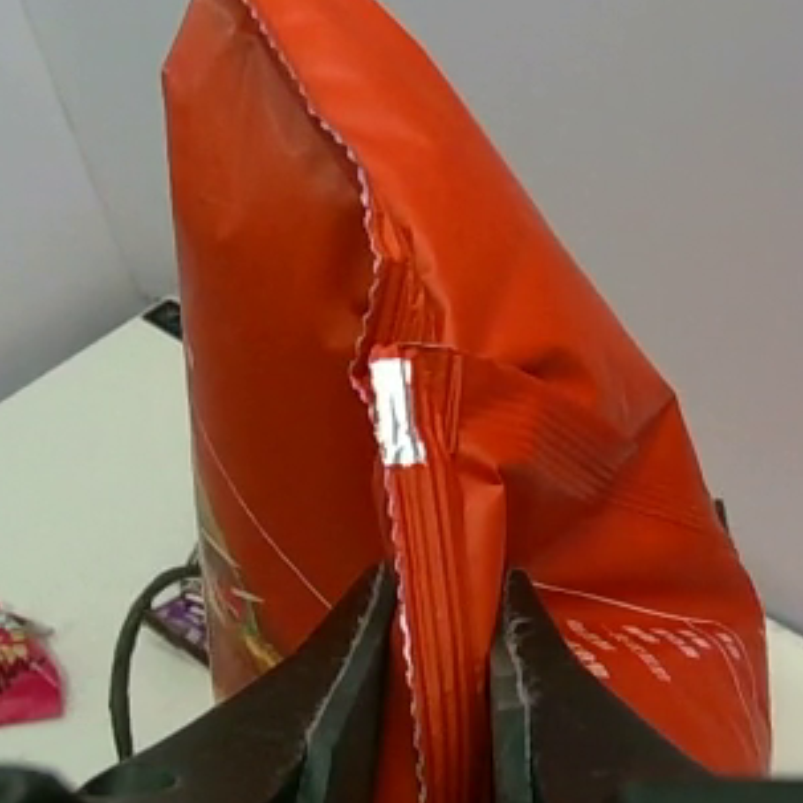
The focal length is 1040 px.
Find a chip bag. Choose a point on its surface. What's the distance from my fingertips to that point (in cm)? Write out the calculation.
Where the fingertips would meet: at (447, 595), depth ≈ 14.9 cm
Chip bag: at (422, 396), depth ≈ 11.6 cm
Ahead = object depth - fingertip depth = 11.6 - 14.9 = -3.3 cm
Right of the fingertips ≈ -0.1 cm
Down from the fingertips ≈ -2.6 cm
Distance = √(ahead² + right² + down²) = √((-3.3)² + (-0.1)² + (-2.6)²) = 4.2 cm
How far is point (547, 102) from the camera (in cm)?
53.7
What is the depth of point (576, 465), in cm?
14.2
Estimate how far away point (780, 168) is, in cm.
46.8
